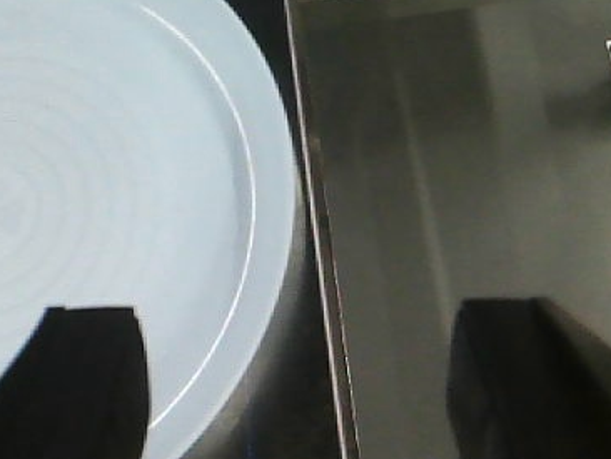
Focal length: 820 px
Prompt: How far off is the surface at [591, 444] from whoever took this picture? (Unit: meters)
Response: Approx. 0.088 meters

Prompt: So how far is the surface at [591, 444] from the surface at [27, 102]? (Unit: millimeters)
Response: Approx. 212 millimeters

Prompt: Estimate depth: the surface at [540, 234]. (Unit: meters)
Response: Approx. 1.075 meters

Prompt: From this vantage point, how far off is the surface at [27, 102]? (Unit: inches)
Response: Approx. 10.0 inches

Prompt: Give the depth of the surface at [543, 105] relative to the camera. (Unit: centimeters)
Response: Approx. 112.1 centimeters

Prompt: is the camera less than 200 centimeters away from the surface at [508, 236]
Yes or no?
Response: Yes

